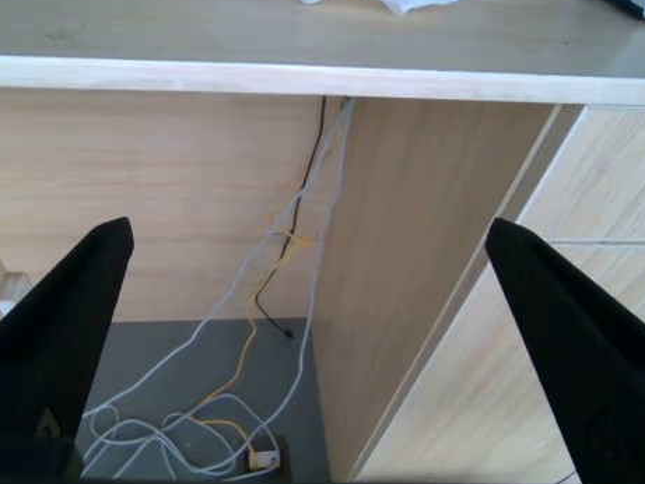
- Is the distance from the camera to pixel (312, 427) greater than the distance to pixel (123, 161)? True or false?
- true
- What is the distance between the camera and pixel (132, 39)? Use a full sentence.
- In this image, the depth of pixel (132, 39) is roughly 26.9 cm.
- Depth estimate for pixel (2, 115), please. Use a full sentence.
- Along the camera's viewing axis, pixel (2, 115) is 72.0 cm out.
- Pixel (311, 224) and pixel (396, 286): which one is nearer to the camera? Use a full sentence.
- Of pixel (311, 224) and pixel (396, 286), the shallower in depth is pixel (396, 286).
- Estimate how far from the lens pixel (256, 326) is. Use a full sentence.
- In camera coordinates, pixel (256, 326) has a depth of 118.6 cm.
